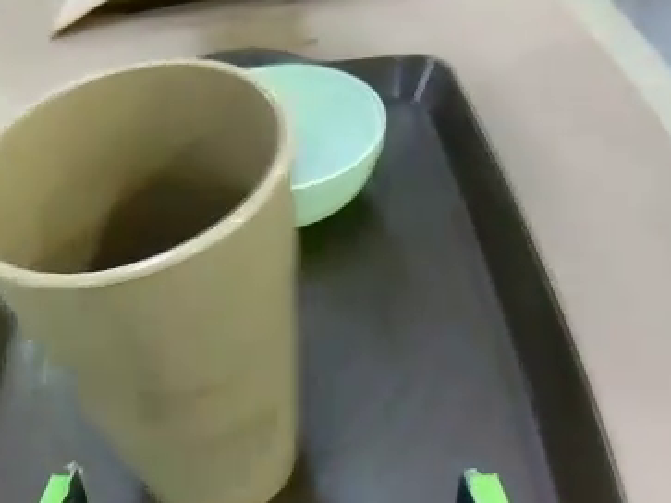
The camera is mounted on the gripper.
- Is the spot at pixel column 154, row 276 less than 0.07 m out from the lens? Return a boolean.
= False
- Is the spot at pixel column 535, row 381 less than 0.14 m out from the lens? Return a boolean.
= False
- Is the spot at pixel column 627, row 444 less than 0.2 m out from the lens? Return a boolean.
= False
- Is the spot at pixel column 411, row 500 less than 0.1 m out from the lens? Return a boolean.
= False
